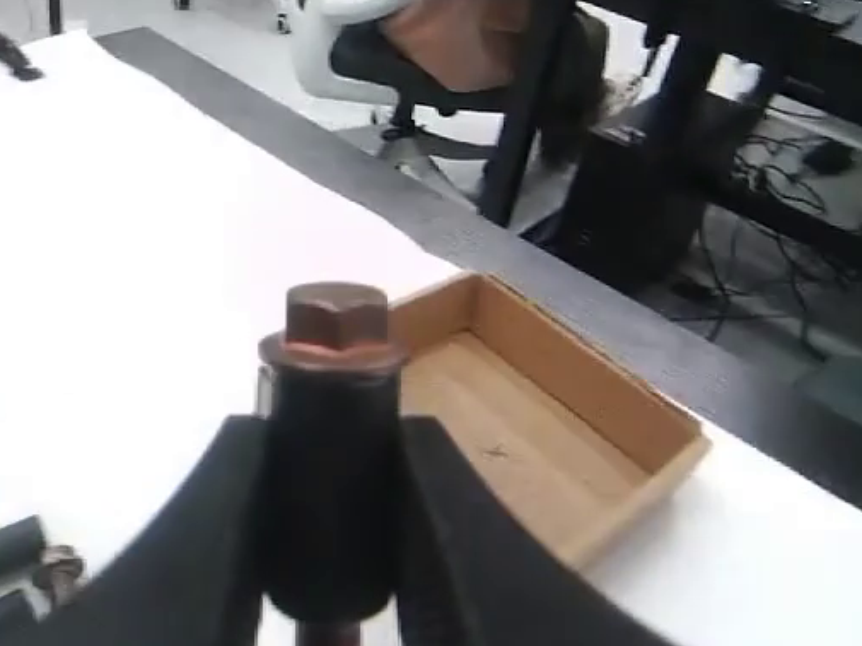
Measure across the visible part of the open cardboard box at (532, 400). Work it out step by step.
Physical size ≈ 15.9 cm
Edge pixels: (418, 294), (647, 508)
Size in pixels = √((647 − 418)² + (508 − 294)²) = 313 px
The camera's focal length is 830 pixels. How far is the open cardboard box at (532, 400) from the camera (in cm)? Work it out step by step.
Distance from the camera = focal length × physical size ÷ size in pixels = 830 × 15.9 ÷ 313 = 42.2 cm
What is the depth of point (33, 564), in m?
0.340
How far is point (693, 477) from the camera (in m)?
0.427
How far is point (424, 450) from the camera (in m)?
0.104
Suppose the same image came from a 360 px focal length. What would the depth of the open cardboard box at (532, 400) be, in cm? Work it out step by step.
Distance from the camera = focal length × physical size ÷ size in pixels = 360 × 15.9 ÷ 313 = 18.3 cm
